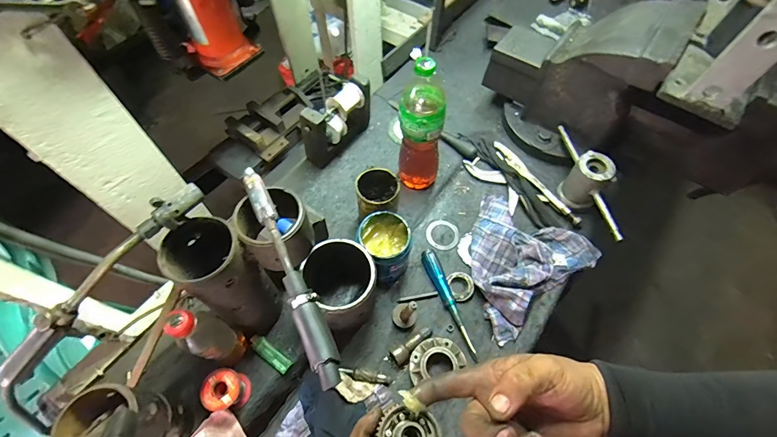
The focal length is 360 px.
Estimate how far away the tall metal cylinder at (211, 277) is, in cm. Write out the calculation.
Edge pixels: (169, 231), (280, 315)
Physical span: about 20.0 cm
Span in pixels = sqrt((280 - 169)^2 + (315 - 231)^2) = 139 px
Depth = focal length * physical span / span in pixels = 360 * 20.0 / 139 = 51.8 cm
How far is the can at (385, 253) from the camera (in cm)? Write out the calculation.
Edge pixels: (384, 210), (384, 288)
Physical span: about 13.3 cm
Span in pixels = 288 - 210 = 78 px
Depth = focal length * physical span / span in pixels = 360 * 13.3 / 78 = 61.4 cm
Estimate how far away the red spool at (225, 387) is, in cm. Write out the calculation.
Edge pixels: (200, 390), (251, 390)
Physical span: about 7.6 cm
Span in pixels = 251 - 200 = 51 px
Depth = focal length * physical span / span in pixels = 360 * 7.6 / 51 = 53.6 cm
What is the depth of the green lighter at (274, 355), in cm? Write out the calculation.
Edge pixels: (251, 338), (289, 369)
Physical span: about 7.9 cm
Span in pixels = sqrt((289 - 251)^2 + (369 - 338)^2) = 49 px
Depth = focal length * physical span / span in pixels = 360 * 7.9 / 49 = 58.0 cm
